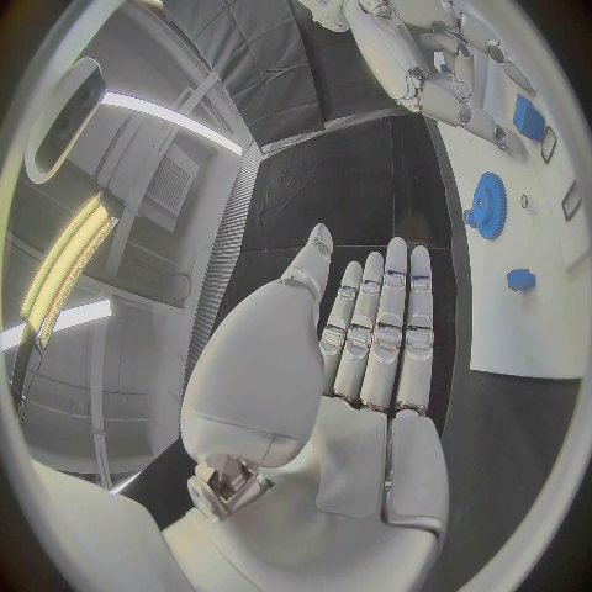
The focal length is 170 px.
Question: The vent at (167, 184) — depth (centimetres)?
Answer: The vent at (167, 184) sits about 132.6cm away.

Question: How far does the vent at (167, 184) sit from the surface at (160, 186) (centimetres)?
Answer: Around 7.6cm, point to point.

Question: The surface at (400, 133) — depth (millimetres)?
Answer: Approximately 697mm.

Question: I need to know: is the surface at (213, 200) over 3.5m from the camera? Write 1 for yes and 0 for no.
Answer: 0

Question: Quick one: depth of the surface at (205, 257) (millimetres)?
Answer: It's roughly 1423mm from the lens.

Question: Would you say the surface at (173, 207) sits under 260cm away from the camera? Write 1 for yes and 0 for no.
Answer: 1

